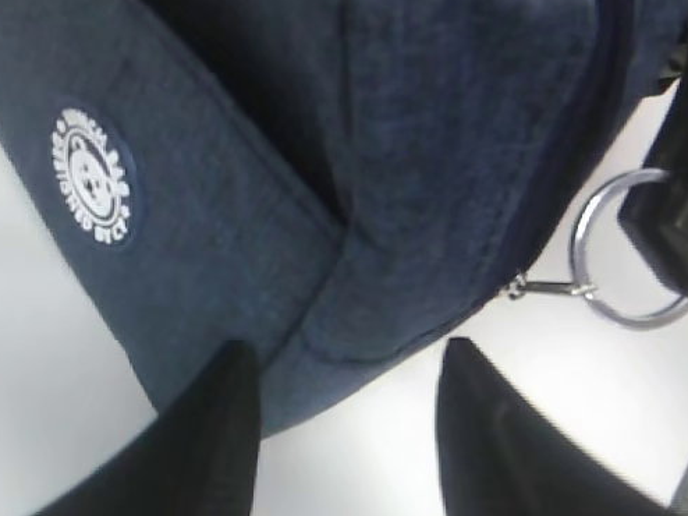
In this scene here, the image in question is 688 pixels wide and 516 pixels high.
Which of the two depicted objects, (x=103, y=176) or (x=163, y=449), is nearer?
(x=163, y=449)

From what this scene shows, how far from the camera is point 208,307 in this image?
0.526 feet

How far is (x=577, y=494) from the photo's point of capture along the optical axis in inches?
2.99

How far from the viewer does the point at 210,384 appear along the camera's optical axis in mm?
101

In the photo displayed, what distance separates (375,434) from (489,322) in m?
0.070

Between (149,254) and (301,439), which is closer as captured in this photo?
(149,254)

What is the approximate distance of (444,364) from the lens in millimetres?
114

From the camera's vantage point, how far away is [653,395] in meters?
0.293

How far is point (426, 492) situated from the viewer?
0.812ft

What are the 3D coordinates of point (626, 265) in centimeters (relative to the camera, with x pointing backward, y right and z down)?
(-31.7, 12.9, 0.3)

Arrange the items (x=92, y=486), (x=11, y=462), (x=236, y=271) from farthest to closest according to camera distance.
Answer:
(x=11, y=462)
(x=236, y=271)
(x=92, y=486)

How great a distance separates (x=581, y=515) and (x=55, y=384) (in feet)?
0.639

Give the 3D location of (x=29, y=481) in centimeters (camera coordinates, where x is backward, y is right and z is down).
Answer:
(-21.4, -9.5, 6.7)

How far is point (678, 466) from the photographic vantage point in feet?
0.928

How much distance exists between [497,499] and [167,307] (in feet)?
0.359

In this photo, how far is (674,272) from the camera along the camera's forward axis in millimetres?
145

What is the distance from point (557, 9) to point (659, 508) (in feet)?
0.233

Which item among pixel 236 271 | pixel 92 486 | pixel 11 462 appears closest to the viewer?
pixel 92 486

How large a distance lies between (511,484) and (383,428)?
175 mm

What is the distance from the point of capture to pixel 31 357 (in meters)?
0.228

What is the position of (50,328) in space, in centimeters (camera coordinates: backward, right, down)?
(-23.3, -9.8, 2.3)

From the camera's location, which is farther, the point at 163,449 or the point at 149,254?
the point at 149,254

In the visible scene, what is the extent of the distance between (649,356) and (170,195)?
231 millimetres
